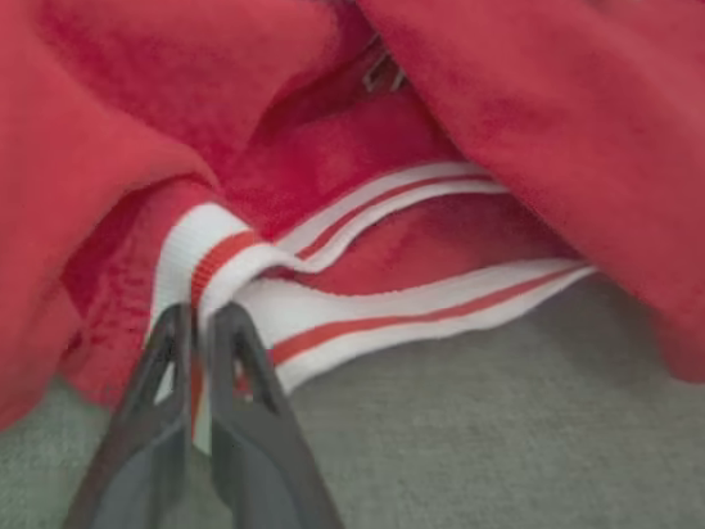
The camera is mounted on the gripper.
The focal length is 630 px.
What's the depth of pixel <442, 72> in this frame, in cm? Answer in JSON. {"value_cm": 14.8}
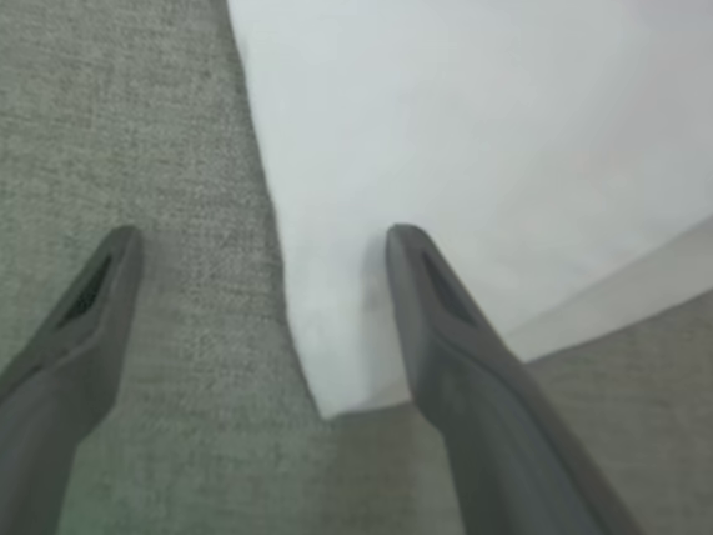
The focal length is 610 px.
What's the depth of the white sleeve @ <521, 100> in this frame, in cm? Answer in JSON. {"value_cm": 13.5}
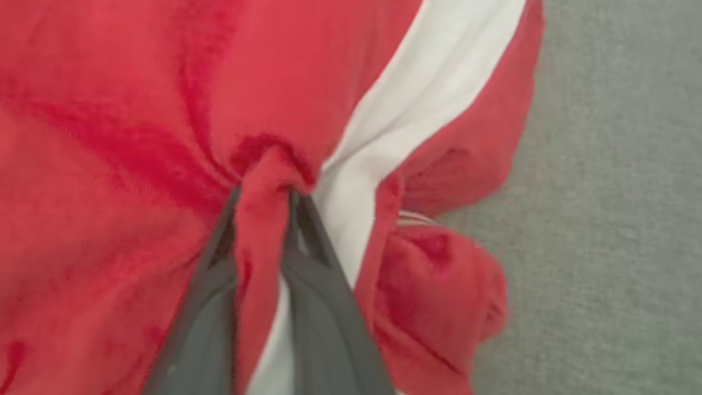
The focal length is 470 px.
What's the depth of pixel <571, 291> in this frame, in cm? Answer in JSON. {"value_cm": 14.3}
